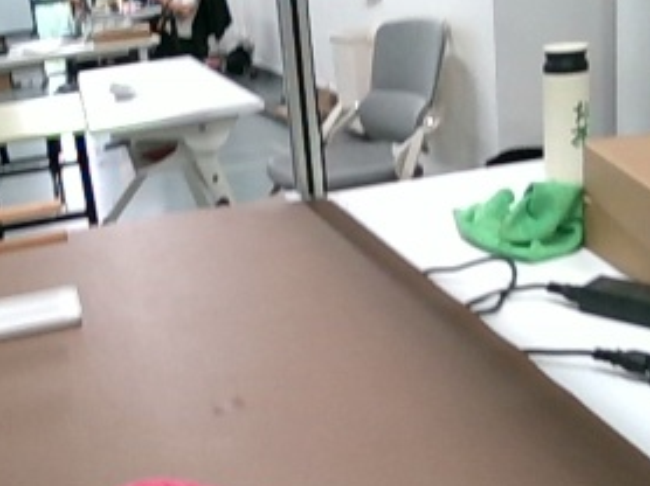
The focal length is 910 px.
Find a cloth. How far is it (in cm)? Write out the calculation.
Position in the image: (534, 227)
Edges: (457, 227), (581, 219)
Apparent size = sqrt((581 - 457)^2 + (227 - 219)^2) = 124 px
Real size ≈ 15.6 cm
Depth = focal length * real size / apparent size = 910 * 15.6 / 124 = 114.5 cm
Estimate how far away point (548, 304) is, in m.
0.948
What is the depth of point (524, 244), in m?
1.085
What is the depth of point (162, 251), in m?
1.273
